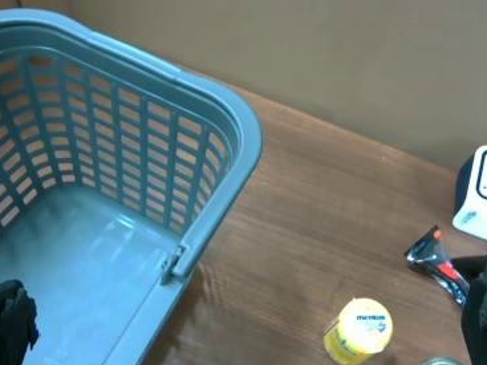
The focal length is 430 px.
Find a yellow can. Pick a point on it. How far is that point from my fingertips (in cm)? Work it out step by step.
Where the fingertips would meet: pixel (244, 303), depth ≈ 9.5 cm
Yellow can: pixel (358, 333), depth ≈ 46.1 cm
Ahead = object depth − fingertip depth = 46.1 − 9.5 = 36.6 cm
Right of the fingertips ≈ 12.0 cm
Down from the fingertips ≈ 16.3 cm
Straight-line distance = √(ahead² + right² + down²) = √(36.6² + 12.0² + 16.3²) = 41.8 cm
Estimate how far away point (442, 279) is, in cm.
60.6
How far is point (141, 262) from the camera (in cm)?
54.1
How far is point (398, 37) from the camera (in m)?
0.638
